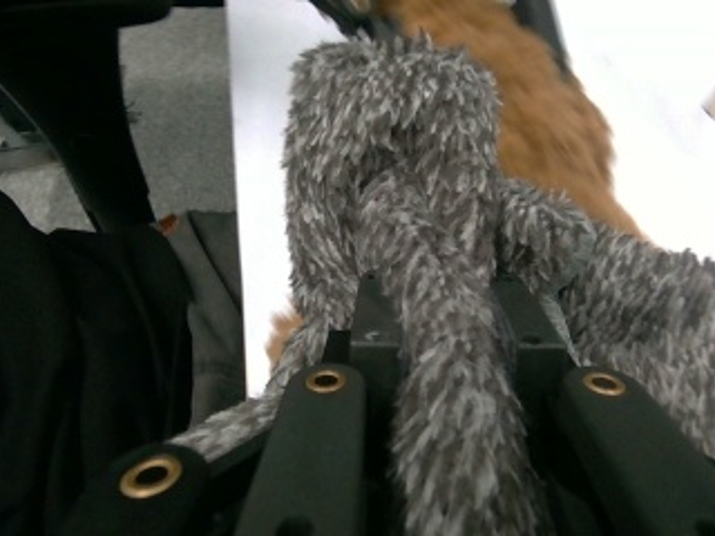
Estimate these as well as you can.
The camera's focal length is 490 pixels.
> Depth order question: does pixel x=222, y=510 come after pixel x=97, y=351 going away from the camera?
No
> Of pixel x=354, y=235 and pixel x=653, y=168, which lies nearer to the camera?
Pixel x=354, y=235
> So how far away from us is pixel x=246, y=474 in this picture in metres?
0.067m
> In this picture, how far from the camera is pixel x=106, y=331 in metres?
0.296m
> Is pixel x=199, y=407 more than 0.2m from where the picture was taken?
Yes
> Kindly provide the distance between pixel x=222, y=510 and pixel x=199, y=407. Give it in metres.
0.258m
